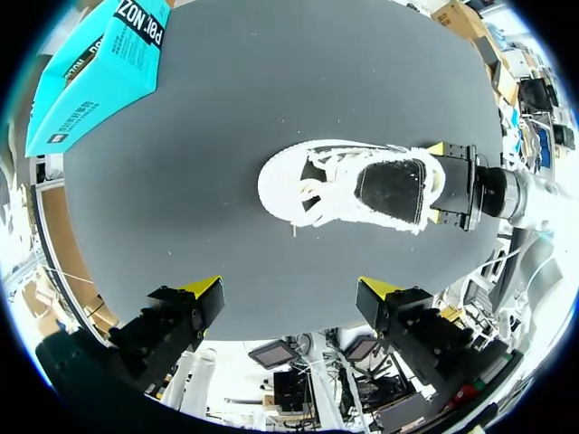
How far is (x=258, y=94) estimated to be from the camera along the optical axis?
0.710ft

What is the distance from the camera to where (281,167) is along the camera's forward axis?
8.07 inches

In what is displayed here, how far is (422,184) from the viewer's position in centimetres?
14.1

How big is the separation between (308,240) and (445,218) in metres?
0.217

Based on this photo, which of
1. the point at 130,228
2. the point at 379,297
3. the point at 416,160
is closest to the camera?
the point at 379,297

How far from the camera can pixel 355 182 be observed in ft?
0.559

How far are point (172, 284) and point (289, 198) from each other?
264 millimetres

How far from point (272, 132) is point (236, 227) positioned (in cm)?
13.7

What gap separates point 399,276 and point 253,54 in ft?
1.450

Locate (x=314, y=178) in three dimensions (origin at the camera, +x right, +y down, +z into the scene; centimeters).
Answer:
(2.3, -3.3, 18.7)

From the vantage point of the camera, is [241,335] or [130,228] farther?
[241,335]

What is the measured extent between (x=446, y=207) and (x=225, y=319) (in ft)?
1.539

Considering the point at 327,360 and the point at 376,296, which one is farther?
the point at 327,360

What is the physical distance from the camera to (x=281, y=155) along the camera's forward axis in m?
0.210

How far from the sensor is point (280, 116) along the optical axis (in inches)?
8.91

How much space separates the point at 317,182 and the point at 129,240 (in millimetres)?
334

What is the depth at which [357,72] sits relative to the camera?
214 millimetres

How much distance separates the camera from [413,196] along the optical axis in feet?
0.478

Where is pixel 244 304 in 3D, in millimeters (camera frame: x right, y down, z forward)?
(-80, 158, 293)

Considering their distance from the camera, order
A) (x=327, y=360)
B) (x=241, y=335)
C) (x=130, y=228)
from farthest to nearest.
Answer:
1. (x=327, y=360)
2. (x=241, y=335)
3. (x=130, y=228)

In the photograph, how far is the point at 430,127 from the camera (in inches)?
9.44

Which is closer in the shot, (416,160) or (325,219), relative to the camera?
(416,160)

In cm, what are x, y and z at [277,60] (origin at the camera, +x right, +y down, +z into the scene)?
(-2.0, -21.2, 20.4)
